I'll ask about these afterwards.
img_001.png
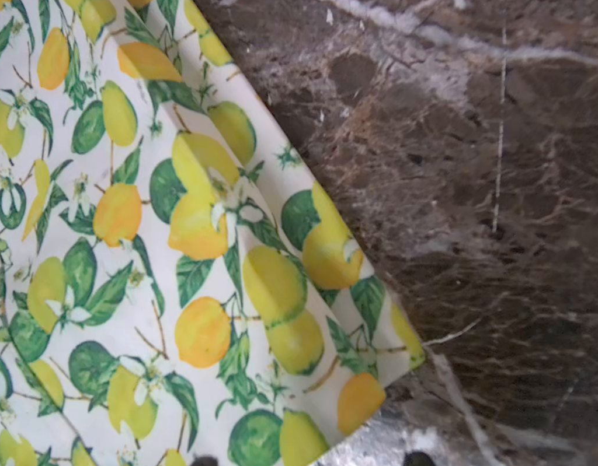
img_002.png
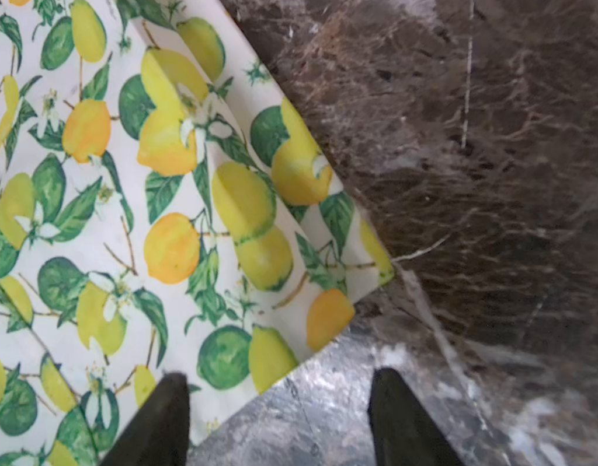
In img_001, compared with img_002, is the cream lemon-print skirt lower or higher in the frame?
Lower
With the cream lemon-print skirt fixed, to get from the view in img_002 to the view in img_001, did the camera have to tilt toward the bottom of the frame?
No
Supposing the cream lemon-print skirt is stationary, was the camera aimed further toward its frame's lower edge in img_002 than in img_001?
Yes
